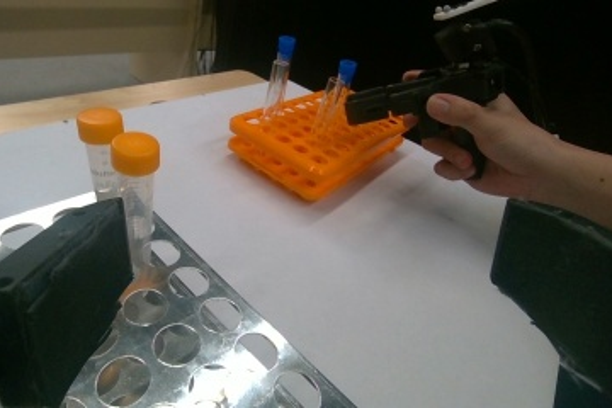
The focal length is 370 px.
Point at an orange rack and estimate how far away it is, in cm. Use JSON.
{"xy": [310, 160], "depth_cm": 35.1}
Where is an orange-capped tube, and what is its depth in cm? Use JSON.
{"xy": [135, 145], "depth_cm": 16.2}
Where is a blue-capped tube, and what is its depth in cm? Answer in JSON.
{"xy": [286, 41], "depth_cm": 37.1}
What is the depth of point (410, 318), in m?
0.29
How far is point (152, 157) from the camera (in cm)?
16.3
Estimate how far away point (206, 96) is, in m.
0.54
